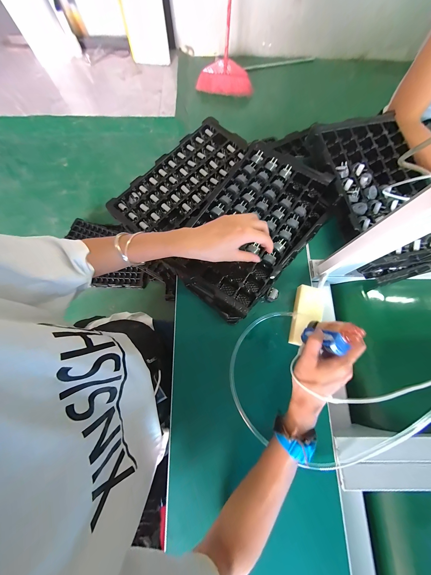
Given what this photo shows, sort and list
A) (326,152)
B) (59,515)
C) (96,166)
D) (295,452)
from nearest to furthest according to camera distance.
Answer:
(59,515)
(295,452)
(326,152)
(96,166)

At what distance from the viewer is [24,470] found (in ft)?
0.558

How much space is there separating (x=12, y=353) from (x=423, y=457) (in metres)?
0.635

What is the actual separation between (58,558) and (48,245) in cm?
34.8

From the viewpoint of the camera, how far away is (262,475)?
0.282 m

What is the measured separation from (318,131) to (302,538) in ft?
2.928

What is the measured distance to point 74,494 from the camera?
0.627 feet

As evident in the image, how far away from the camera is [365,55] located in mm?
1709

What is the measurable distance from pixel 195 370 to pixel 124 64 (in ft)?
9.311

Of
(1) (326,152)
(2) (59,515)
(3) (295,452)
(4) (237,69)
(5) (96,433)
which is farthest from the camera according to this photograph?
(4) (237,69)

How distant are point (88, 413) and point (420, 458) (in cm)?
55.3

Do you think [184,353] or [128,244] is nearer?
[128,244]

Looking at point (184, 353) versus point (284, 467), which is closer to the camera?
point (284, 467)

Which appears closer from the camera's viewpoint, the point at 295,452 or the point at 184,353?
the point at 295,452

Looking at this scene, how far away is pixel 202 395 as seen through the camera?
407mm

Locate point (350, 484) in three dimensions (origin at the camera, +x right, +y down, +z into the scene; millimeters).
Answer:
(233, 340, 341)

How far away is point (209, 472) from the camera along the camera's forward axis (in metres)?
0.352

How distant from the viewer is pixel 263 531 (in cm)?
25.5

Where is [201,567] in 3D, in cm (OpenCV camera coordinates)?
(-1.6, 33.8, 23.9)

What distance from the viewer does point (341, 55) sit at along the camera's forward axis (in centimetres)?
173.0

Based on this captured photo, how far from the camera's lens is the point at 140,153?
1.526 meters

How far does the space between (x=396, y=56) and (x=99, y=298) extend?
3.017 metres

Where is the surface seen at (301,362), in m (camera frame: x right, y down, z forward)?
(0.130, 0.114, 0.299)
